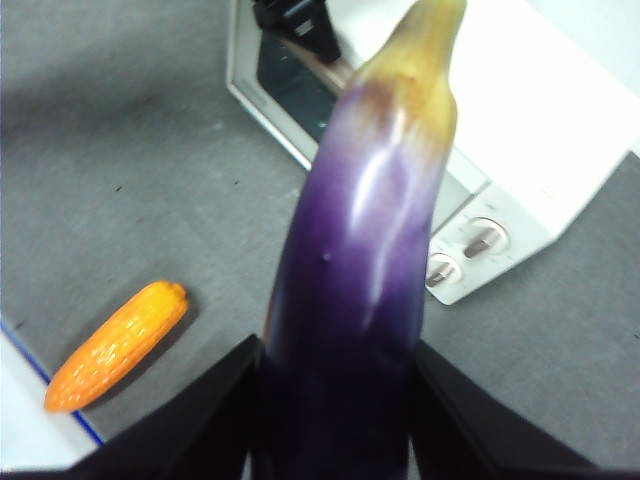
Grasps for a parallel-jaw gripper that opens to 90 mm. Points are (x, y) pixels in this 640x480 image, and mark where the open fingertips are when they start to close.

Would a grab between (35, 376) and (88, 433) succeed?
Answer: No

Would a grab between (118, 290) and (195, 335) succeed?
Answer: Yes

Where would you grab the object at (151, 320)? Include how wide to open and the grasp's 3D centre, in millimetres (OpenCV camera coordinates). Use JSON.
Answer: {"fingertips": [[94, 323], [148, 373]], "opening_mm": 66, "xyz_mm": [-183, 97, 402]}

